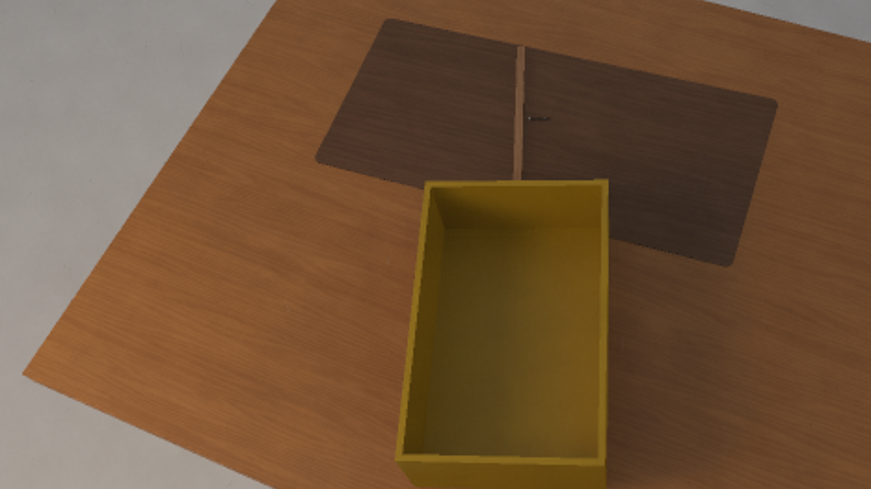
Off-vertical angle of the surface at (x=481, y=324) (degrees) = 90
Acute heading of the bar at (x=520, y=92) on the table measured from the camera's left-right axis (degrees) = 86
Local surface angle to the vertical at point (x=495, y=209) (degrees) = 0
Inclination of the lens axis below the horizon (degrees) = 59
